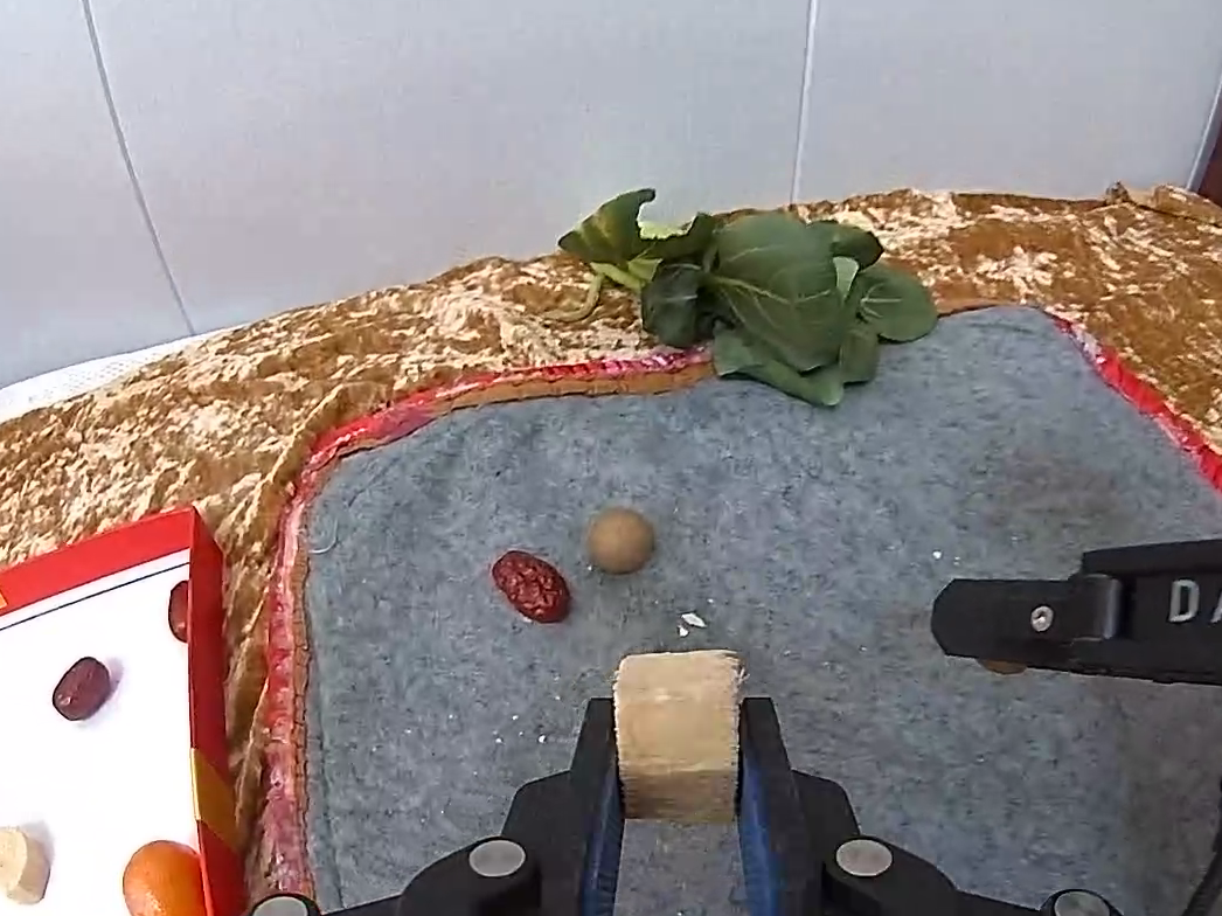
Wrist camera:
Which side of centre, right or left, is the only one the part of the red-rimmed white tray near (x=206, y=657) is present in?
Left
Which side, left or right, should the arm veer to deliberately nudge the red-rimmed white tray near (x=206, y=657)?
Left
